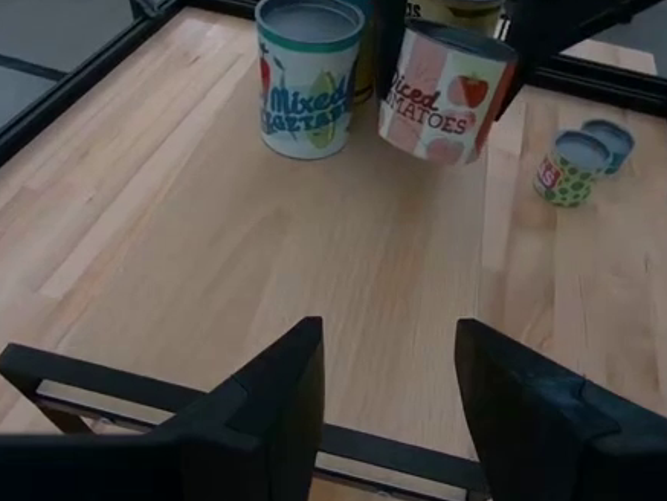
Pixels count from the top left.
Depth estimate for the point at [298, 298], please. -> 26.7 centimeters
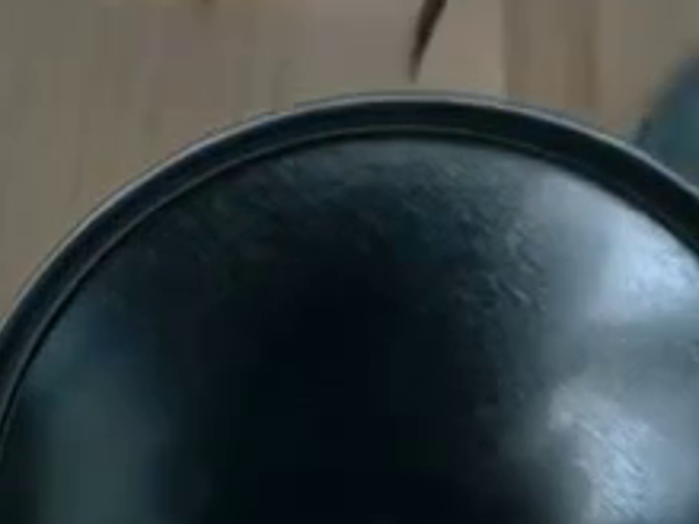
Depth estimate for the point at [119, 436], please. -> 7.6 centimeters
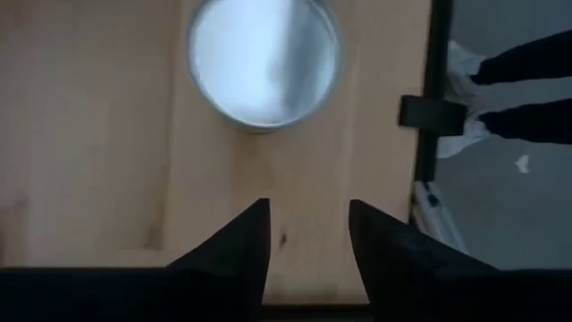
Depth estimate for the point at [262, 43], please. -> 12.9 centimeters
